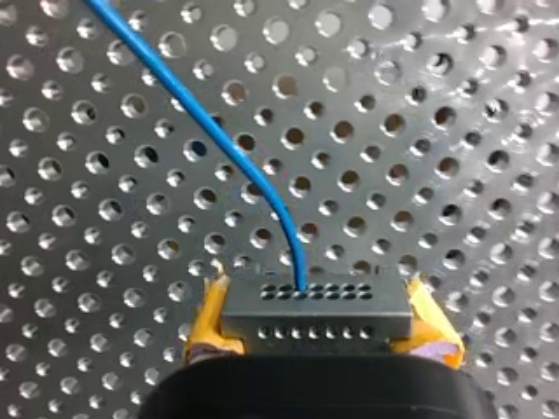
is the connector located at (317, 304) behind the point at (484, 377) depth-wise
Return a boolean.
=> false
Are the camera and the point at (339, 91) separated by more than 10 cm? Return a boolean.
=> true
